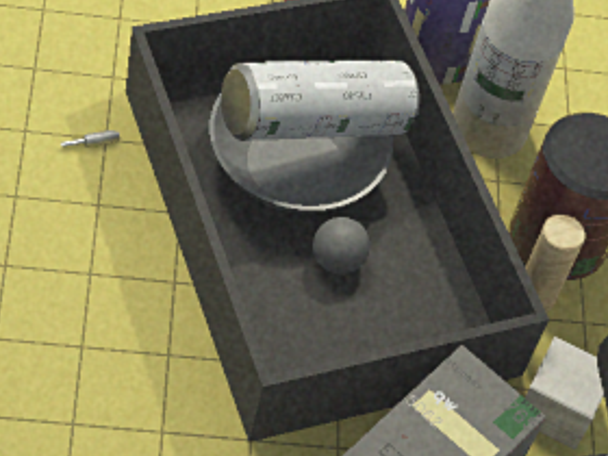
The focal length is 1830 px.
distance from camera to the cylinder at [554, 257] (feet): 4.1
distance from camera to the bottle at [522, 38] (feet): 4.1
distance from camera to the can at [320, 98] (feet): 4.1
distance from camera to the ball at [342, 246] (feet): 4.1
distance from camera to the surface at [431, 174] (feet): 4.4
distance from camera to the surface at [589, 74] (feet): 4.7
